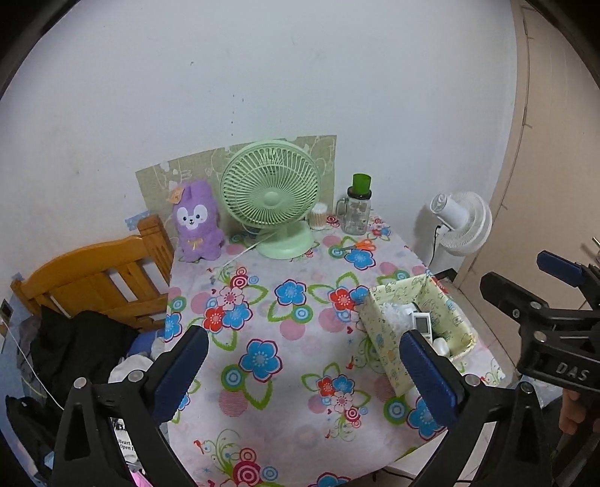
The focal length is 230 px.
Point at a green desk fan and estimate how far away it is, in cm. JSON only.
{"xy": [272, 181], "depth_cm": 43.1}
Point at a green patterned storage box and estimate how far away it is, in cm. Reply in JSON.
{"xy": [422, 290], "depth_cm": 46.0}
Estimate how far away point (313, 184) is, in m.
0.47
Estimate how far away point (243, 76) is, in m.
0.42
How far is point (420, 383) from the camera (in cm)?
8.3
